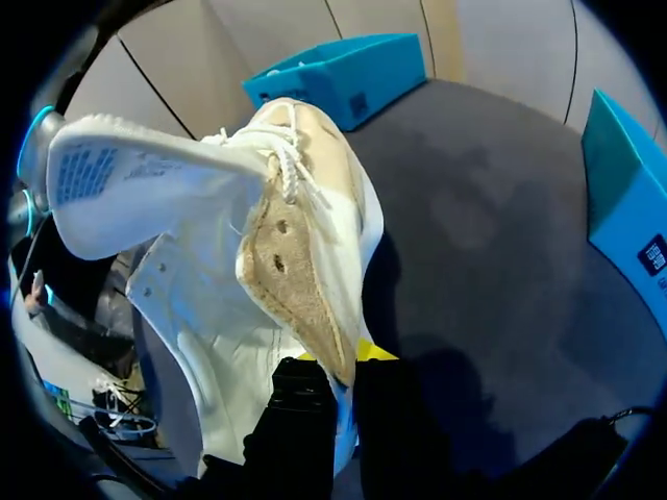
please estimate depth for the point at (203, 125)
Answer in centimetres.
105 centimetres
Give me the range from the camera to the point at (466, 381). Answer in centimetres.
15 centimetres
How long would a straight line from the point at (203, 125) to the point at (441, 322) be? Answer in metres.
1.67 metres
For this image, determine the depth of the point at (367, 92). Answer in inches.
12 inches
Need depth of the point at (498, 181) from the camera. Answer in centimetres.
22 centimetres
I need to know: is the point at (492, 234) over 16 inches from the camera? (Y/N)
N
